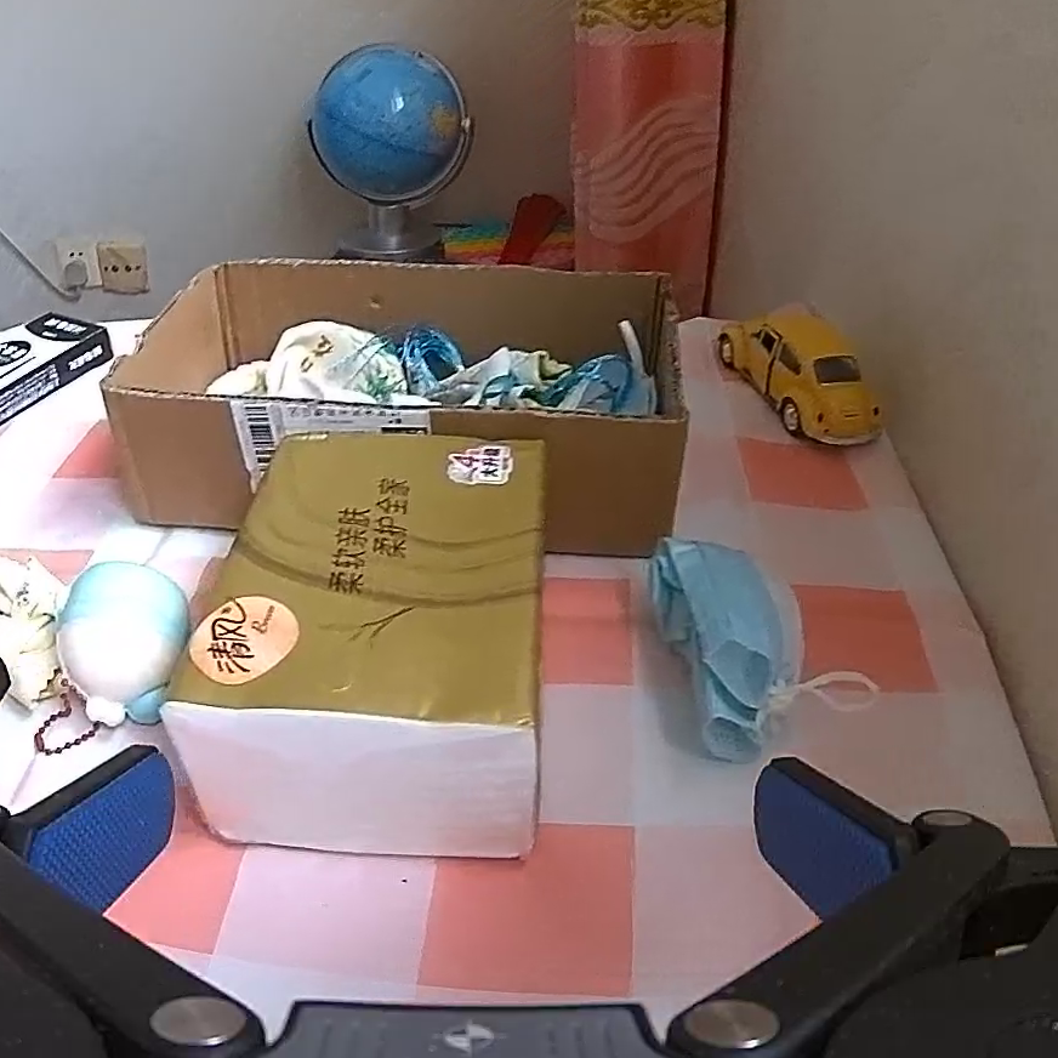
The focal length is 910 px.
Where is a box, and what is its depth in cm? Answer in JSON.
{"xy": [353, 690], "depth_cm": 21.8}
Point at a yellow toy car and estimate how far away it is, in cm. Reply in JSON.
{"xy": [791, 356], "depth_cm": 42.3}
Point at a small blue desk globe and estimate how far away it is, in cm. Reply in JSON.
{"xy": [387, 115], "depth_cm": 102.6}
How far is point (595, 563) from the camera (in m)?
0.350
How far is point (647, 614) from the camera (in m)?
0.325
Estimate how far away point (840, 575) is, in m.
0.338
